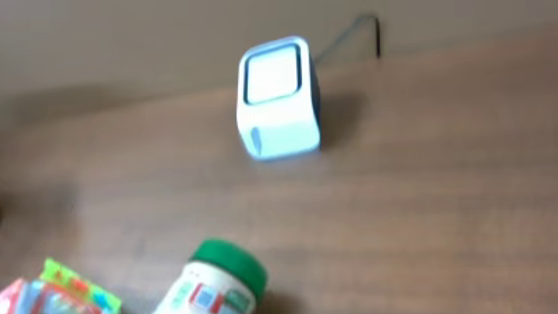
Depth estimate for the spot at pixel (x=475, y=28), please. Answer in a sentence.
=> The spot at pixel (x=475, y=28) sits about 566 mm away.
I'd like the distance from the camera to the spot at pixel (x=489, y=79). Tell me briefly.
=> Roughly 513 mm.
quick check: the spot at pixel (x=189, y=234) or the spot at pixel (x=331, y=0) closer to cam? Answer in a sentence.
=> It looks like the spot at pixel (x=189, y=234) is nearer.
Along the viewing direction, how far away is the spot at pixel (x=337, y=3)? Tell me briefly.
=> Approximately 589 mm.
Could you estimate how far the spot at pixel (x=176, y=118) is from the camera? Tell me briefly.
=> 710 mm from the camera.
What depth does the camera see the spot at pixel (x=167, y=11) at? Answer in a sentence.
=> That's 660 mm.
